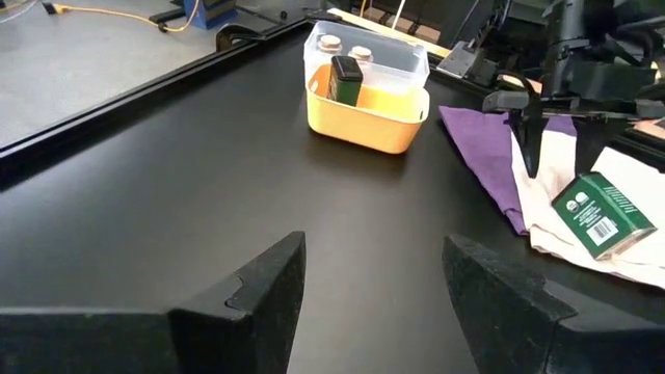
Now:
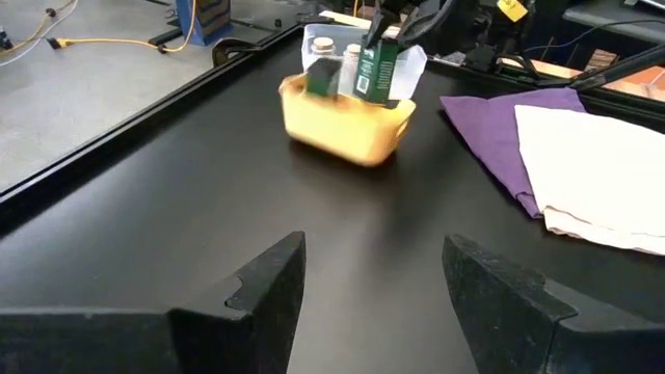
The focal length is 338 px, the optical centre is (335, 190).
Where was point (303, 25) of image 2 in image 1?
[312, 20]
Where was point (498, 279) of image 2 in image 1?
on the gripper
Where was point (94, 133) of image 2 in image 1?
[84, 105]
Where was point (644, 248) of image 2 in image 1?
[621, 273]
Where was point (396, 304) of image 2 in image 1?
[378, 307]
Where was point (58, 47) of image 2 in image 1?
[54, 12]
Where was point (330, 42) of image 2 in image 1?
[337, 41]
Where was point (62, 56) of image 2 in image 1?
[58, 23]
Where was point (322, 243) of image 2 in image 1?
[310, 239]
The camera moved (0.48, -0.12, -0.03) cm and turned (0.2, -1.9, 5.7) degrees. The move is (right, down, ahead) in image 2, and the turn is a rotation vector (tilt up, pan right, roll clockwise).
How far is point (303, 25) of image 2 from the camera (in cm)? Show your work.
Same point in image 1: (312, 20)
Lens distortion: small
Without the rotation = (312, 20) rotated by (-0.2, 1.9, -5.7) degrees = (307, 24)
Parallax in x = 307 - 303 = 4 px, too small to triangulate
Depth by eye ≈ 70.6 cm
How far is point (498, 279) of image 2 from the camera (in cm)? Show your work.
Same point in image 1: it moves with the camera, so can't triangulate
Depth by eye ≈ 7.3 cm
